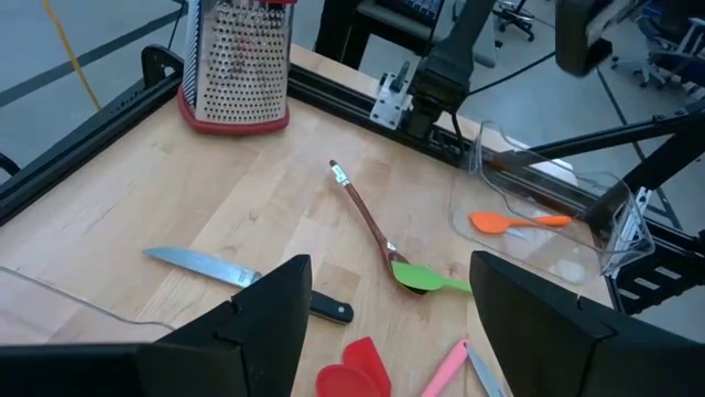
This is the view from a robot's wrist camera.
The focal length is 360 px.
**Question:** For the surface at column 643, row 58 and the surface at column 76, row 142, how much farther from the camera is the first?
**Answer:** 4223 mm.

**Question:** For the surface at column 447, row 244 and the surface at column 354, row 338, how much farther from the camera is the first?
**Answer:** 128 mm.

**Question:** For the surface at column 613, row 202 and the surface at column 325, row 223, how much farther from the camera is the first?
**Answer:** 119 mm.

**Question:** does the camera sit more than 500 mm from the surface at column 300, row 66
**Answer:** Yes.

